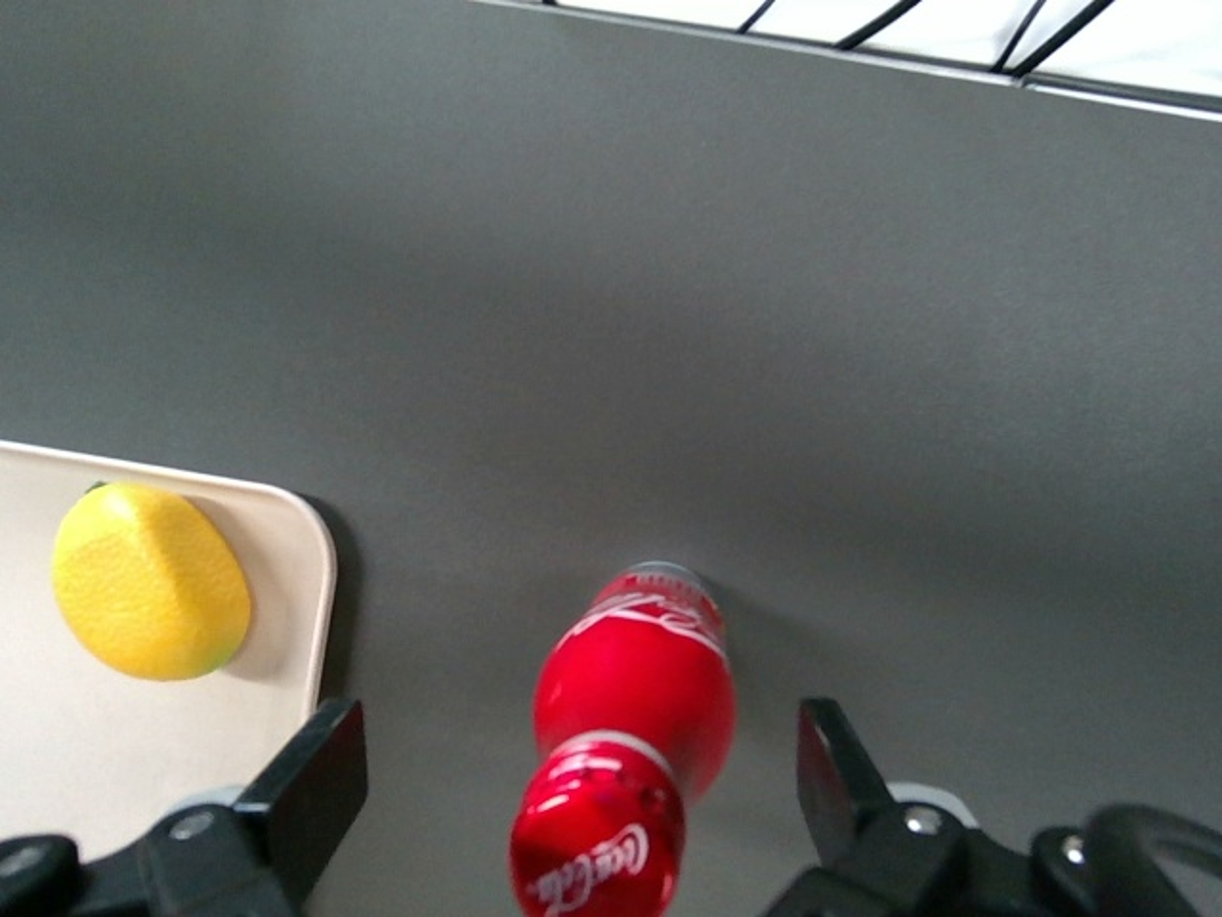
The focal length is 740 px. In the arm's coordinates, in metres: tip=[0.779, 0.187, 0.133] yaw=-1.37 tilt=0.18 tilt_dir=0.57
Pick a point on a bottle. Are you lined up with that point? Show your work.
Bottle: pixel (629, 736)
Going straight down, the gripper lands at: (573, 712)
Offset right in the image ≈ 0.013 m
Offset up in the image ≈ 0.003 m
Image right, in the arm's axes = (cos(yaw), sin(yaw)) = (cos(-1.37), sin(-1.37)) = (0.199, -0.980)
Image up, in the arm's axes = (-sin(yaw), cos(yaw)) = (0.980, 0.199)
Move = offset right × image right + offset up × image up = 0.013 × (0.199, -0.980) + 0.003 × (0.980, 0.199) = (0.006, -0.012) m
Goal = tip + move = (0.779, 0.187) + (0.006, -0.012) = (0.785, 0.175) m
Distance to move = √(0.006² + (-0.012)²) = 0.013 m
Lined up (within 0.02 m)? 0.013 < 0.02, so yes
